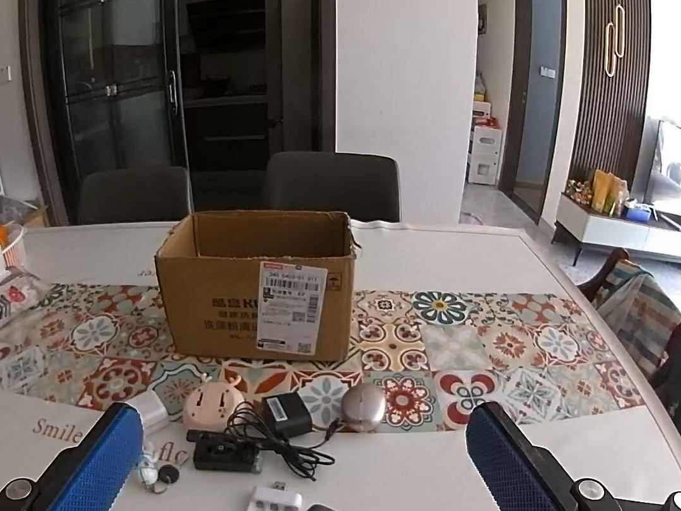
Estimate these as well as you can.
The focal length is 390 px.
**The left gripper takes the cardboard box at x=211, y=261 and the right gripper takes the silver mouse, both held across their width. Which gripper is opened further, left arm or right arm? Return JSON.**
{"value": "left arm"}

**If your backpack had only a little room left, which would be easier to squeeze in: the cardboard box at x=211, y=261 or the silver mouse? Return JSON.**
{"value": "the silver mouse"}

